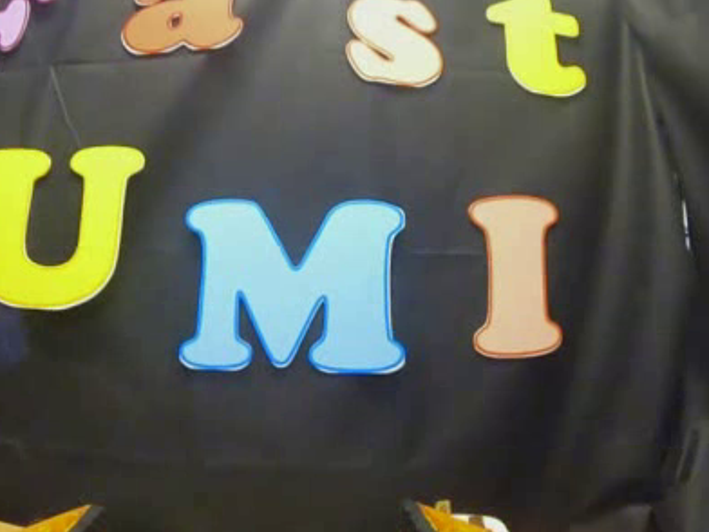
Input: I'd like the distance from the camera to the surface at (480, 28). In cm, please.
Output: 113.0 cm or so.
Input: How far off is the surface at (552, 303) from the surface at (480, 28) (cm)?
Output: Around 65.8 cm.
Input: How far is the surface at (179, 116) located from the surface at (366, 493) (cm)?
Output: That's roughly 81.9 cm.
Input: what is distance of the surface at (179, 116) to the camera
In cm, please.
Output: Close to 98.9 cm.
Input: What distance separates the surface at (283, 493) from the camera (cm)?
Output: Maybe 89.2 cm.
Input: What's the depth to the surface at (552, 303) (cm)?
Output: 101.5 cm or so.
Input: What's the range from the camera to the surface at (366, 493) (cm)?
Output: It's roughly 91.1 cm from the lens.
